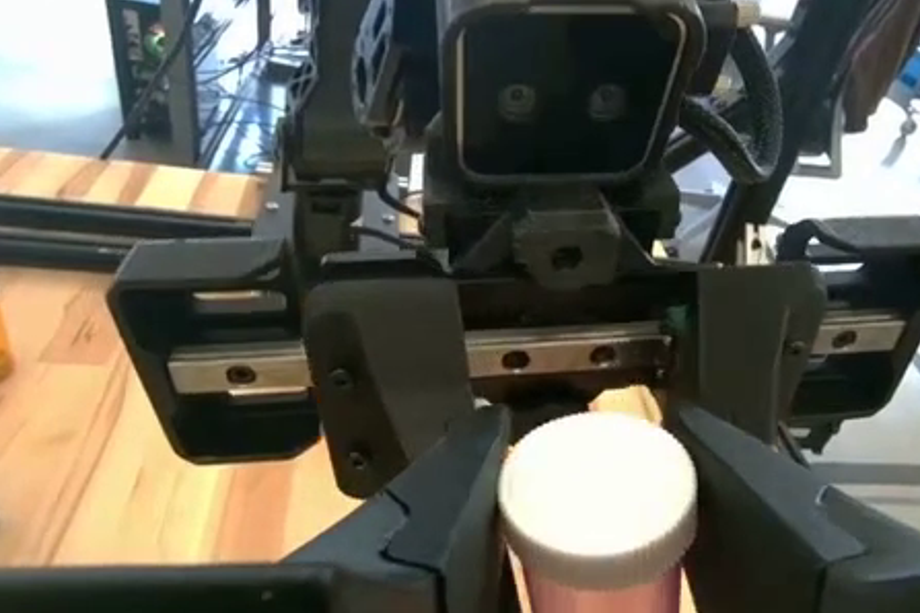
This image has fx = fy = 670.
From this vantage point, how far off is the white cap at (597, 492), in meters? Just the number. 0.08
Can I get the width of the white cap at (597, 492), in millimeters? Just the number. 24
